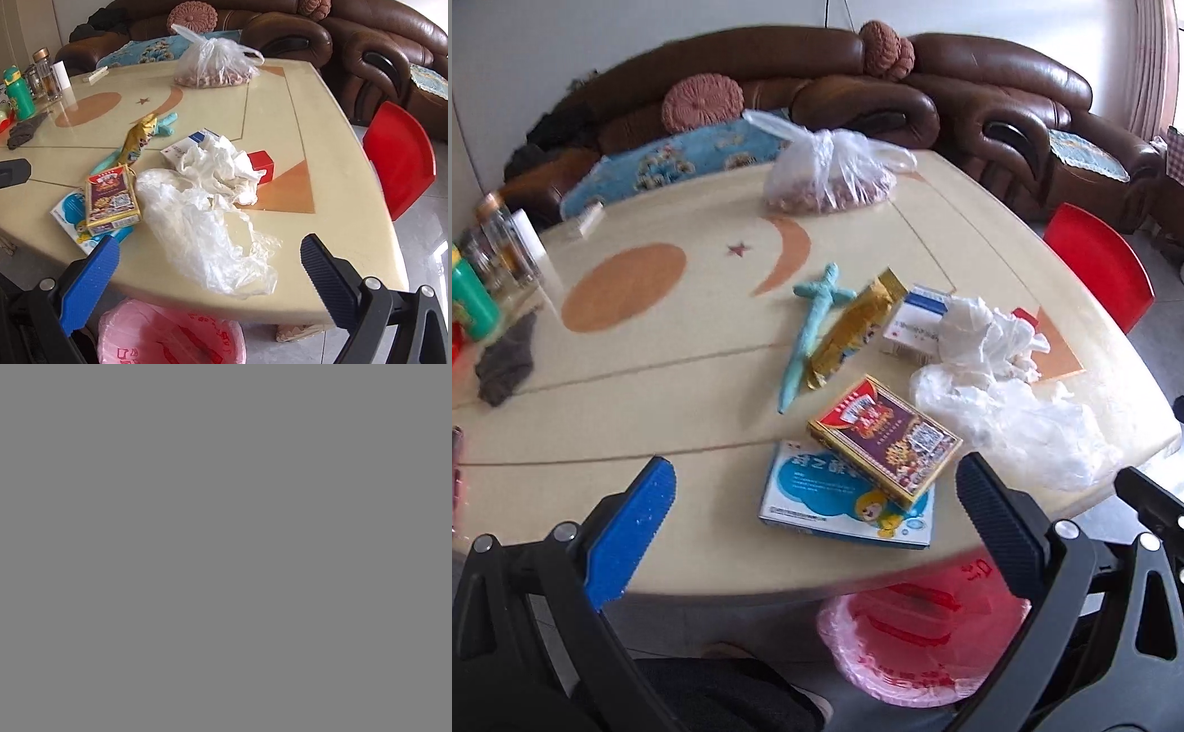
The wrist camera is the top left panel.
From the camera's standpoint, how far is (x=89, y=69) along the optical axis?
1219mm

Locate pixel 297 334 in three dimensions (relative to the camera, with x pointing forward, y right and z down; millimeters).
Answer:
(359, 149, 303)

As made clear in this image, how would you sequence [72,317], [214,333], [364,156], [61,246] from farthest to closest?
[214,333] > [364,156] > [61,246] > [72,317]

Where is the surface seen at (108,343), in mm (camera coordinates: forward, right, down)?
(298, -206, 303)

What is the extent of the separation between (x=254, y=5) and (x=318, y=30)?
704 millimetres

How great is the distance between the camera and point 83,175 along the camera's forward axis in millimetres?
317

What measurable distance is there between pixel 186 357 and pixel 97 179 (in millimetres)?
531

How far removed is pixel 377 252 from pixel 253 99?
0.386 meters

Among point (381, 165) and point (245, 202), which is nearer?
point (245, 202)

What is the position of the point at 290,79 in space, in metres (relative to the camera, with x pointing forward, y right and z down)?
(0.565, 0.190, -0.284)

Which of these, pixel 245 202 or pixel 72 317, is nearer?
pixel 72 317

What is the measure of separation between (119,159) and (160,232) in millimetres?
160

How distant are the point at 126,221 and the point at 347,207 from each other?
10.37 inches

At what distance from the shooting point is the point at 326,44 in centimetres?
91.0

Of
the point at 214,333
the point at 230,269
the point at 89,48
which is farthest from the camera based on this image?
the point at 89,48

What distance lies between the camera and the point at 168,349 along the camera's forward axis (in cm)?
48.2

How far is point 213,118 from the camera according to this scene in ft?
1.372

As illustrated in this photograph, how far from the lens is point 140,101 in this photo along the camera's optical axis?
0.499 metres

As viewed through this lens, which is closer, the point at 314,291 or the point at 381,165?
the point at 314,291

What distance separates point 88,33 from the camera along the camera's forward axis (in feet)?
3.809

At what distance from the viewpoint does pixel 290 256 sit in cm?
22.0

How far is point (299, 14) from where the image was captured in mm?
1300

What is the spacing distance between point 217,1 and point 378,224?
5.758 ft
